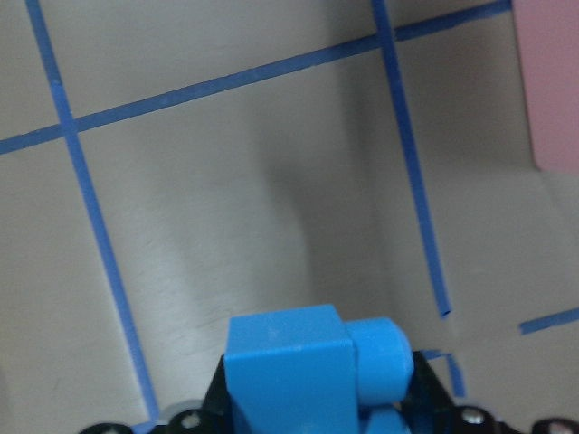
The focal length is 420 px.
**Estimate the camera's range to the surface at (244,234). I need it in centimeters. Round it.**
33 centimeters

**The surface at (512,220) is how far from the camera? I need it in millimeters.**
329 millimeters

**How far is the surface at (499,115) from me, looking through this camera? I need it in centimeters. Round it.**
32 centimeters

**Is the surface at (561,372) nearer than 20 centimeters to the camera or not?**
No

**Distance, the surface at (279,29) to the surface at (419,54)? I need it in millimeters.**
107 millimeters

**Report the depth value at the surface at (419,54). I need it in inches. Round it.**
12 inches

